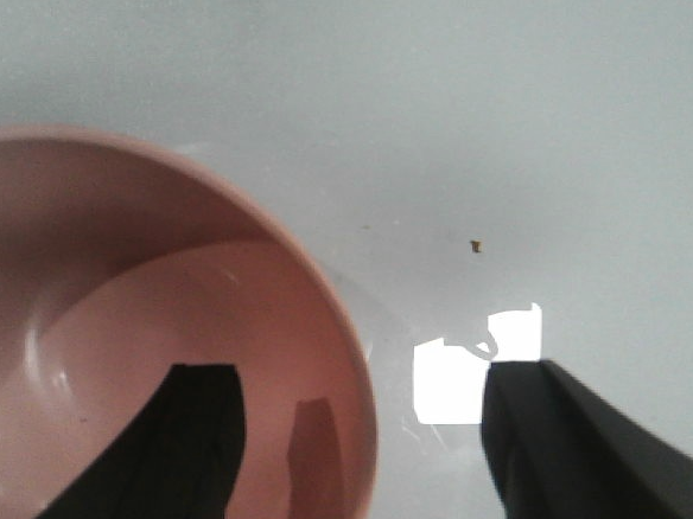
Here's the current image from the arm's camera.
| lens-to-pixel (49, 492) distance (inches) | 7 |
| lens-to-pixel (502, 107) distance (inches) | 7 |
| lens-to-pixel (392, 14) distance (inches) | 7 |
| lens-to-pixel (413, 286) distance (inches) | 7 |
